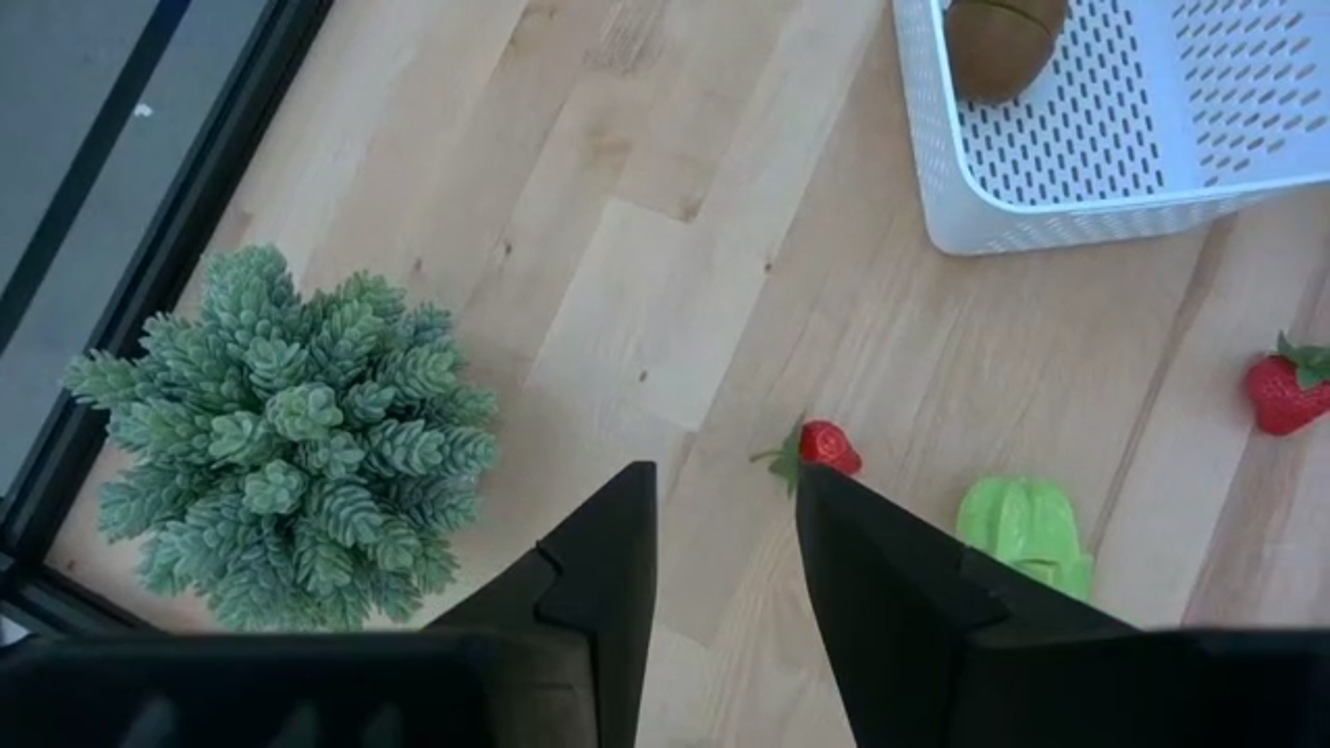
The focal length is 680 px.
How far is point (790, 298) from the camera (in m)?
0.339
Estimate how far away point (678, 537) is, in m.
0.329
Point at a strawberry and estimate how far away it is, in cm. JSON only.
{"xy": [1291, 375], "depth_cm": 28.5}
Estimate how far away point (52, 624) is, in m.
0.339
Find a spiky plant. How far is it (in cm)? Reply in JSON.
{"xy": [298, 412], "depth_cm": 21.9}
